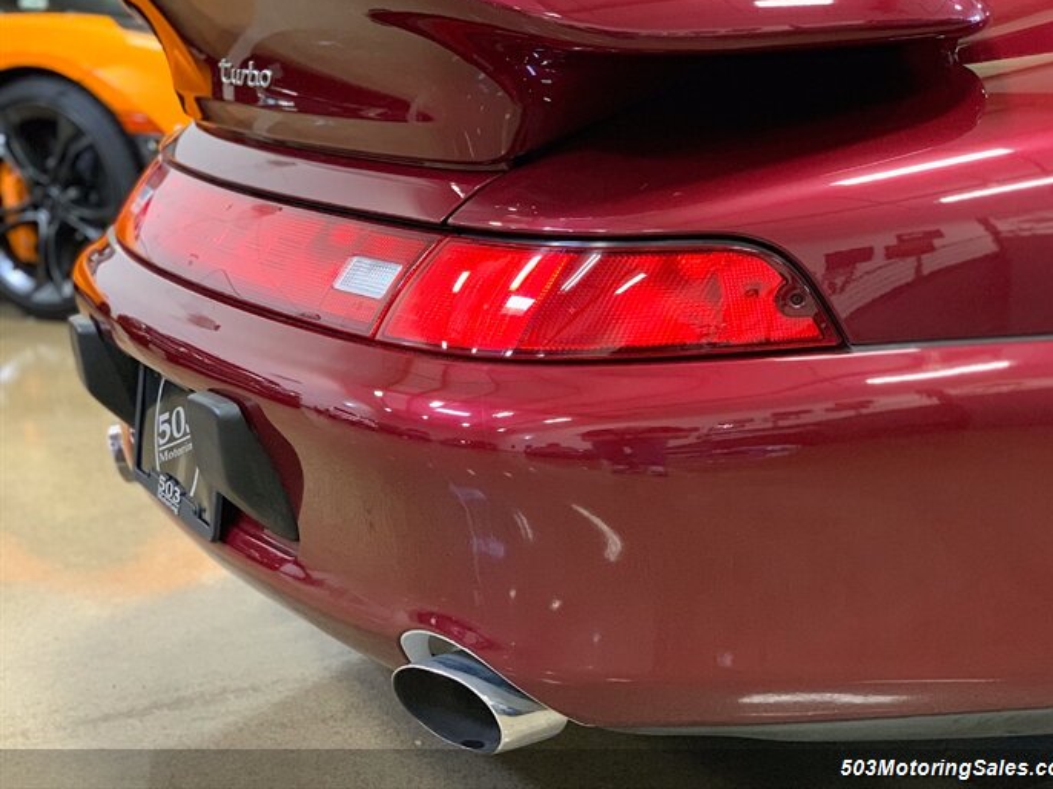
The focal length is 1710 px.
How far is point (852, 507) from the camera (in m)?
1.574
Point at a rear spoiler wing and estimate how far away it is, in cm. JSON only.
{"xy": [513, 25], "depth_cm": 155.7}
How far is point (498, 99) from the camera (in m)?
1.665
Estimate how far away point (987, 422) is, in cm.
155.8
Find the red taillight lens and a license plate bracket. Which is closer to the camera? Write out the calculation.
Red taillight lens: at (472, 281), depth: about 164.7 cm
License plate bracket: at (172, 456), depth: about 200.7 cm
Depths: 164.7 < 200.7
Closer to the camera: red taillight lens
